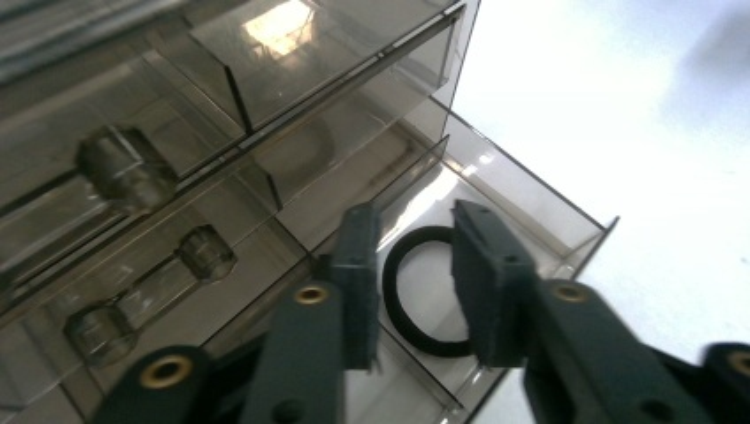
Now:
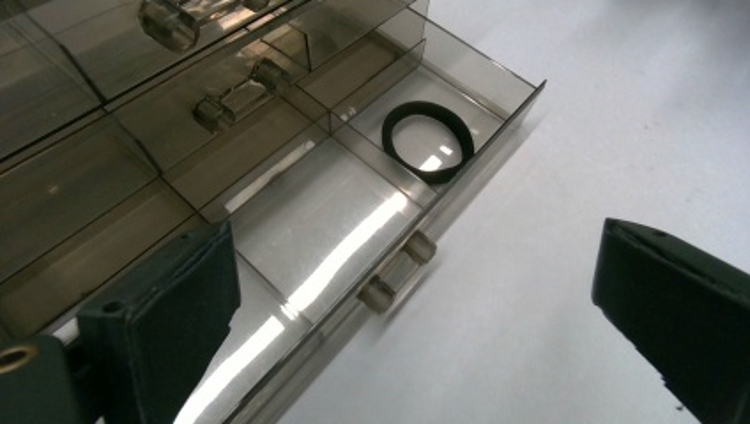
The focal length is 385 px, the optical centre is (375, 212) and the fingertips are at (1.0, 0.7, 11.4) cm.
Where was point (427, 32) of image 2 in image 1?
[450, 127]
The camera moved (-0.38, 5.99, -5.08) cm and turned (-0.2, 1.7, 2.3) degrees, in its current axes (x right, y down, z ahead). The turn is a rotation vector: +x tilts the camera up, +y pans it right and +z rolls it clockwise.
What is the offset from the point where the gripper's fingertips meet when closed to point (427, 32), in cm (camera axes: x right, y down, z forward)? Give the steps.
In image 1: (450, 127)
Lens distortion: small
With the camera's turn undone = (450, 127) rotated by (0.2, -1.7, -2.3) degrees = (435, 123)
Shift in y = 123 - 32 = 91 px
Pixels from centre = 123 - 212 = -89 px
Depth = (focal length × move down - pixels from centre × move ahead) / shift = (385 × 5.99 - (-89) × (-5.08)) / 91 = (2306.15 - 452.12) / 91 = 1854.03 / 91 = 20.4 cm
Right of the camera = (x - centre x) × depth / focal length = (427 - 375) × 20.4 / 385 = 2.8 cm
Down from the camera = (y - centre y) × depth / focal length = (32 - 212) × 20.4 / 385 = -9.5 cm
Offset = (right, down, depth) - fingertips = (2.8, -9.5, 20.4) - (1.0, 0.7, 11.4) = (1.8, -10.2, 9.0) cm
If I closed now, would that point be between the fingertips? no
